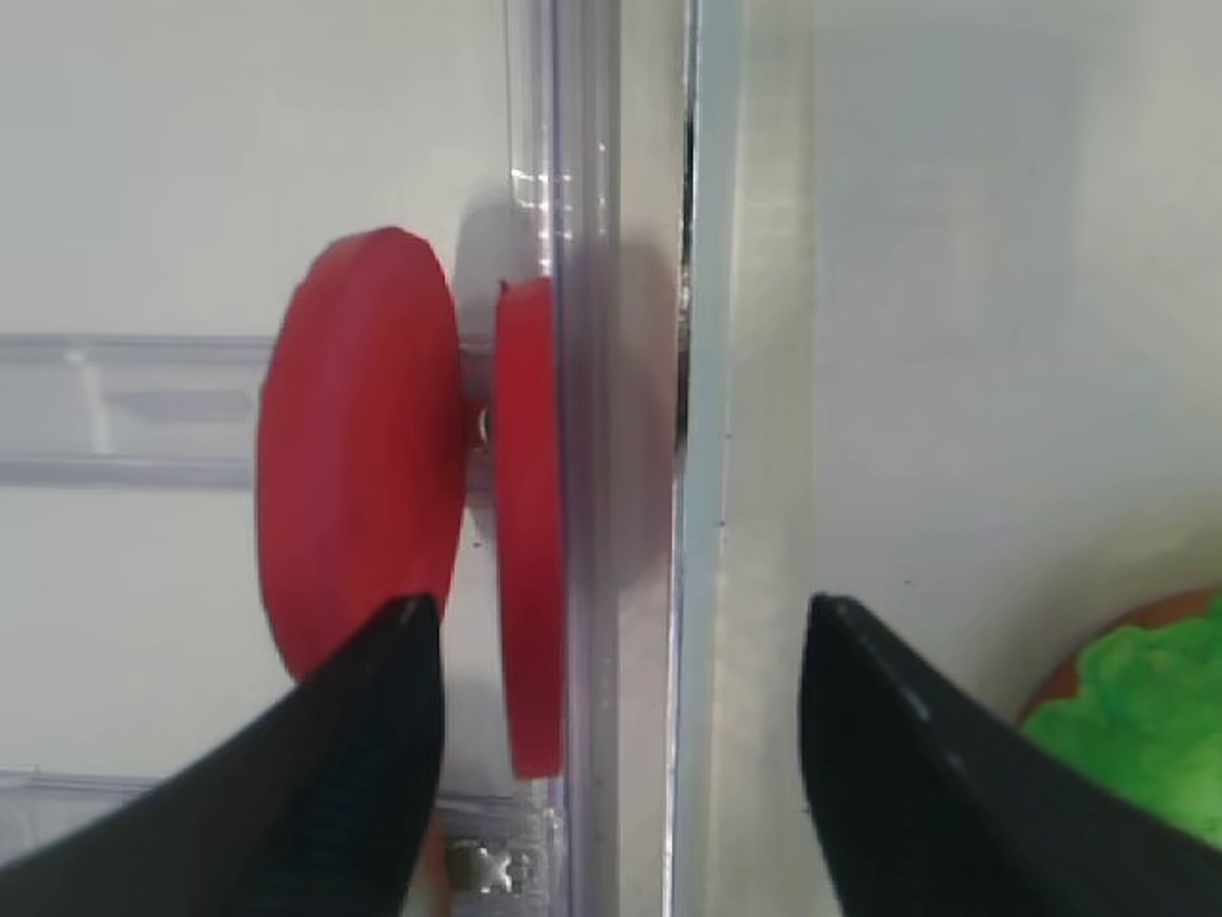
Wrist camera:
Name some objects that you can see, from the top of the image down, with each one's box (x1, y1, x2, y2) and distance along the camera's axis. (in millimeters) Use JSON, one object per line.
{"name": "red plastic object", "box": [256, 229, 468, 678], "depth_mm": 136}
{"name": "red plastic object", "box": [493, 279, 565, 778], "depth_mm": 127}

